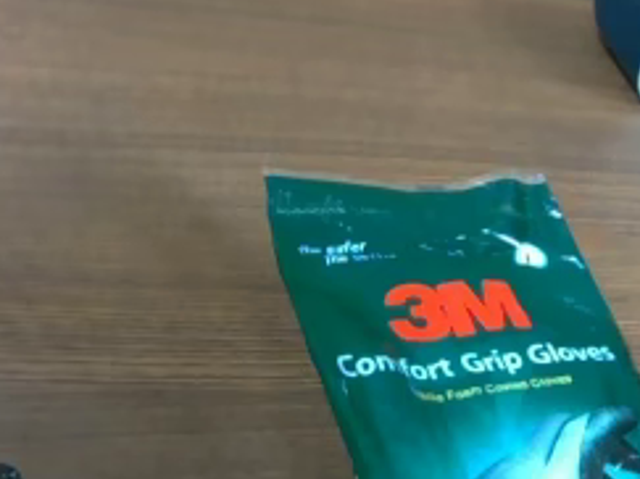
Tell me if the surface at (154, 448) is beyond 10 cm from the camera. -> Yes
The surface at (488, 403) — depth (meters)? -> Close to 0.299 m.
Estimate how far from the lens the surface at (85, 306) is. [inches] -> Approximately 13.3 in.
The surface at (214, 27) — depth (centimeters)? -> Approximately 51.4 cm.
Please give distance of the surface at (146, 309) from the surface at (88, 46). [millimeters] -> They're about 198 mm apart.
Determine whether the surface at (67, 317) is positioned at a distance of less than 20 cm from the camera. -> No
